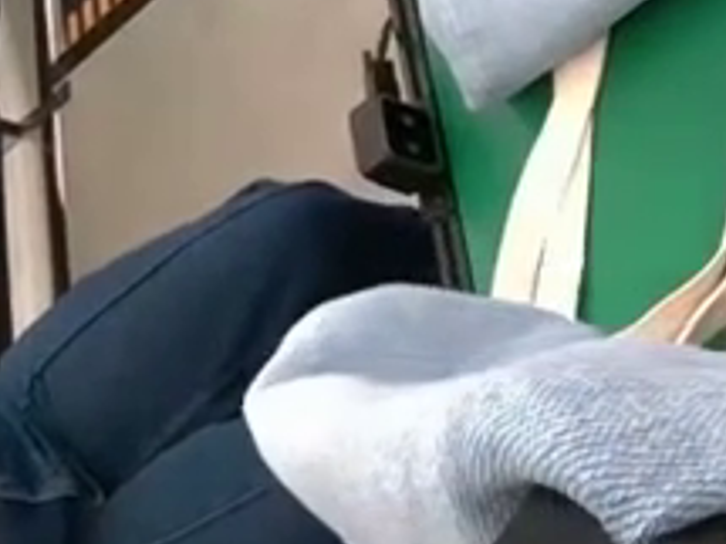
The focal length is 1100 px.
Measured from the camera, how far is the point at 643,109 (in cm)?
55.3

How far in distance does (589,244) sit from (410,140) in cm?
13.0

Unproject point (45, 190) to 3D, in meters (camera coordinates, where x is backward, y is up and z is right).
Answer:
(-2.736, 0.190, -0.749)

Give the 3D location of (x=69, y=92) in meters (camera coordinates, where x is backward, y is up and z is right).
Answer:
(-2.727, 0.422, -0.688)

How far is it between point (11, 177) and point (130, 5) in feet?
1.891

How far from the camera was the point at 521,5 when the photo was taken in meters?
0.588

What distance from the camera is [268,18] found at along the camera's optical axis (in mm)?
2191

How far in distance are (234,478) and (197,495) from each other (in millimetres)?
41

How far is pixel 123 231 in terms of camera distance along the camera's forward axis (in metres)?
2.470

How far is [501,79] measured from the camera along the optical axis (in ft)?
2.001

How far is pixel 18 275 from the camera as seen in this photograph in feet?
9.094

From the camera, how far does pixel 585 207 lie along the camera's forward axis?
22.20 inches

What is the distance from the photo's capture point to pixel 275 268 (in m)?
0.974

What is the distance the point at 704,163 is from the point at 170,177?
75.93 inches

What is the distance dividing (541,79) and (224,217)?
466 mm

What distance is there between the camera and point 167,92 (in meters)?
2.422

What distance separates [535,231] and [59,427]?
591 millimetres

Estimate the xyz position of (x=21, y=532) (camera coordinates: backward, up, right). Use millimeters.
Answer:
(-942, -219, -283)
